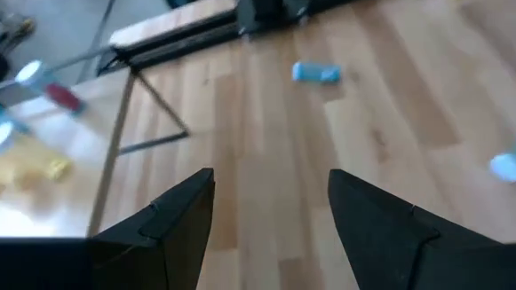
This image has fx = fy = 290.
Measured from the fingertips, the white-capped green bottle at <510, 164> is 27.8 cm away.
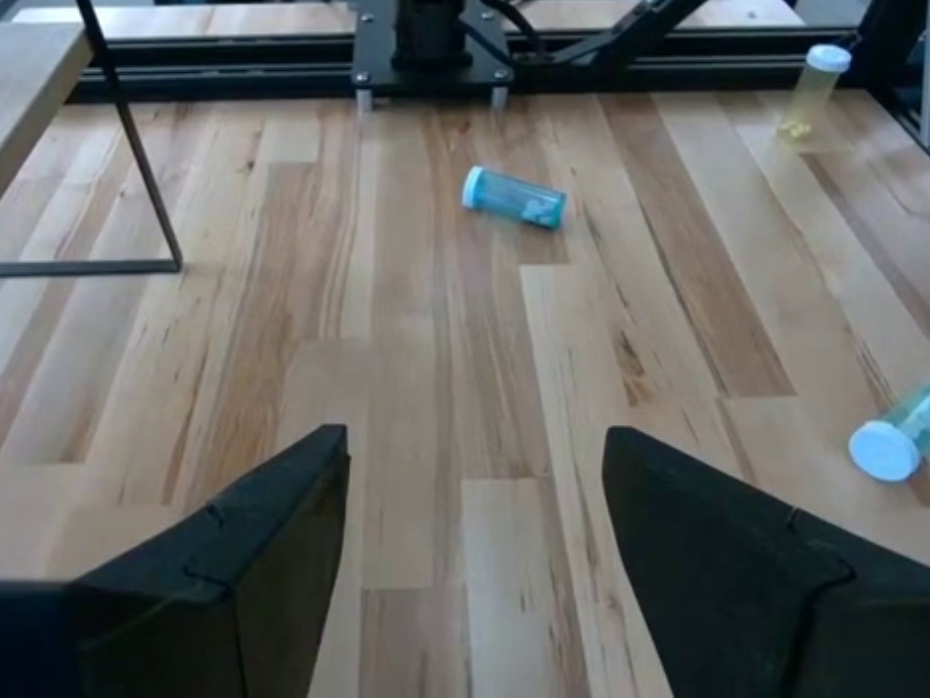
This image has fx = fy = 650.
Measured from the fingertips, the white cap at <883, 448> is 26.5 cm away.
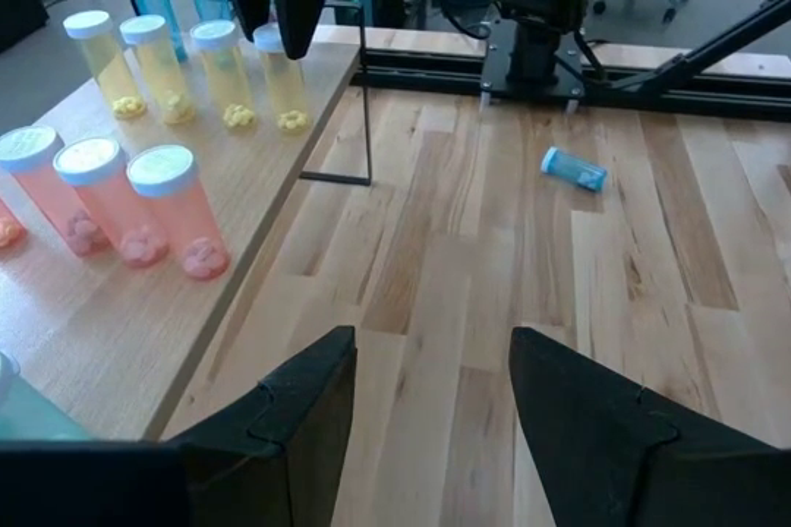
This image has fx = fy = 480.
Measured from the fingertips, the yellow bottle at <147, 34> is 28.2 cm away.
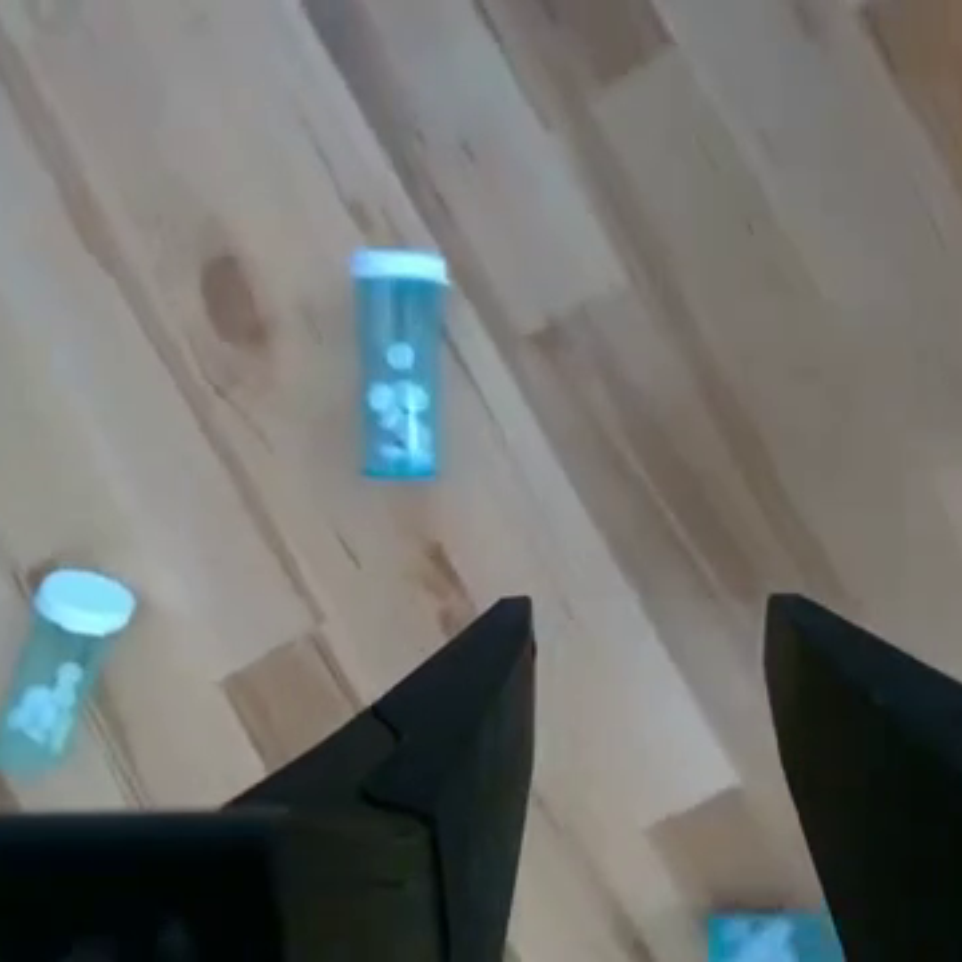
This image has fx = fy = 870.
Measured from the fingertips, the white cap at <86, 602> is 22.1 cm away.
